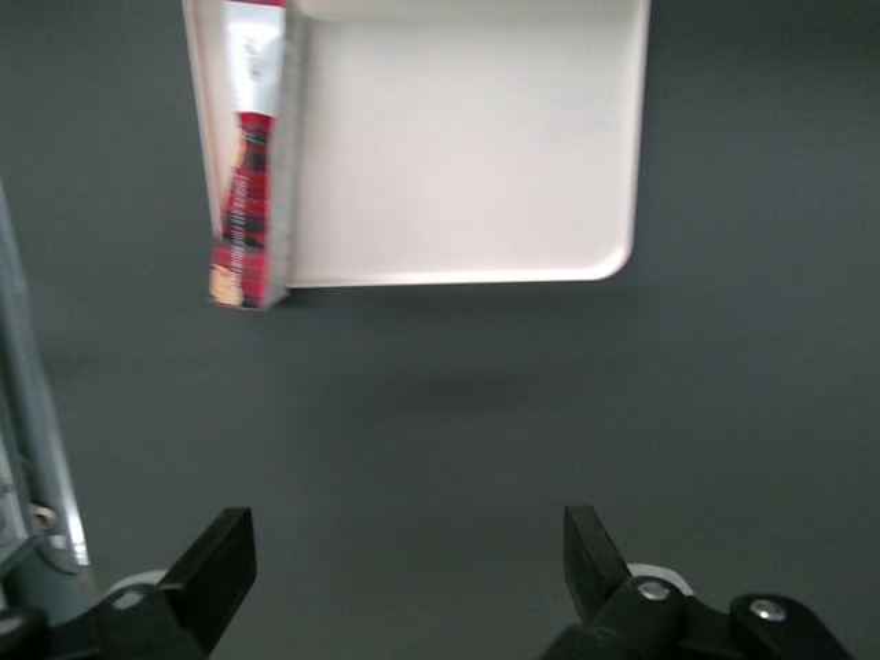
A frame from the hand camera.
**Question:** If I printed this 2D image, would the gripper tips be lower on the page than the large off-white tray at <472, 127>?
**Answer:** Yes.

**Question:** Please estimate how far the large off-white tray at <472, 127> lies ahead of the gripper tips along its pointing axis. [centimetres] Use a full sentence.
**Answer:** Projected onto the approach axis, the distance from the fingertips to the large off-white tray at <472, 127> comes to 34.6 cm.

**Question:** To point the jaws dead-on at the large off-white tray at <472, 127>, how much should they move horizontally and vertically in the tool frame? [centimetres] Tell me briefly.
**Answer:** The gripper should go 3.9 cm right and 18.5 cm up.

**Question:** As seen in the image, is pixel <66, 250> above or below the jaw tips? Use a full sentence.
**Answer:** Pixel <66, 250> appears above the jaw tips in the image.

